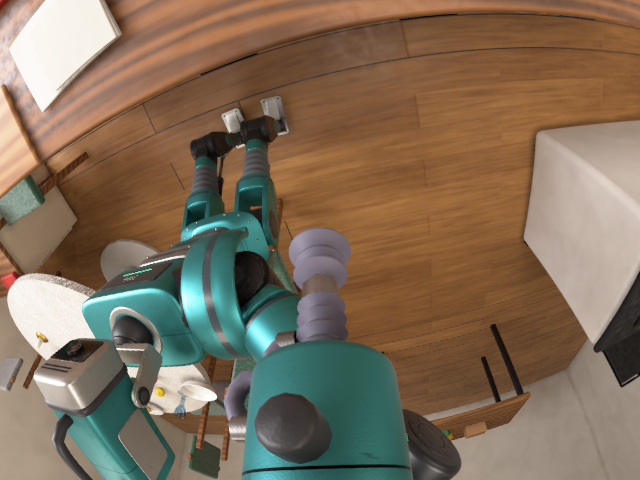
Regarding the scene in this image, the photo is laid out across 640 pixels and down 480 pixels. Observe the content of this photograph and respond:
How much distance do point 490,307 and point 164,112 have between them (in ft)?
8.959

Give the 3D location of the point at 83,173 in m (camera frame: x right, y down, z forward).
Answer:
(-1.452, -0.408, 1.496)

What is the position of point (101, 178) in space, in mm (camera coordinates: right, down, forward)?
(-1315, -370, 1529)

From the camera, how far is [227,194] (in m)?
1.644

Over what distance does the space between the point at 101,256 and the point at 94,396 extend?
82.31 inches

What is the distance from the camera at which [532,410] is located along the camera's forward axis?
10.907 feet

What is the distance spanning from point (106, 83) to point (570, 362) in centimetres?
561.5

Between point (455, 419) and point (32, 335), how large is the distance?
9.928 feet

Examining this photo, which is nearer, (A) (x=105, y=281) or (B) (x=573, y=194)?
(B) (x=573, y=194)

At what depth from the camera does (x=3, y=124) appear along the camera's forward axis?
0.445m

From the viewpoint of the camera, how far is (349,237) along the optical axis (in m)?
1.845

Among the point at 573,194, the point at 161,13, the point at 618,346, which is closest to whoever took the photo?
the point at 161,13

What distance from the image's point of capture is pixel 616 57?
1033mm

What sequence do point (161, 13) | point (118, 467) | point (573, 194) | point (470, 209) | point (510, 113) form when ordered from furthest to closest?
1. point (470, 209)
2. point (510, 113)
3. point (573, 194)
4. point (161, 13)
5. point (118, 467)

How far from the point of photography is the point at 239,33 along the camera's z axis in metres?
0.435

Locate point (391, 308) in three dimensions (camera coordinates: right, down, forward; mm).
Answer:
(539, 517, 2268)

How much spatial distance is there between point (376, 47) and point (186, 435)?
19.724ft

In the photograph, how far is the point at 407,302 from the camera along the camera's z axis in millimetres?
2233

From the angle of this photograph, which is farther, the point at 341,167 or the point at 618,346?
the point at 618,346

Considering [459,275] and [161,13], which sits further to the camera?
[459,275]

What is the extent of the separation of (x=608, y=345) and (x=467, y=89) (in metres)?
1.516

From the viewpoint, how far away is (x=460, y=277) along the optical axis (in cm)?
209.1

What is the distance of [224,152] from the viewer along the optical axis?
1.070 meters
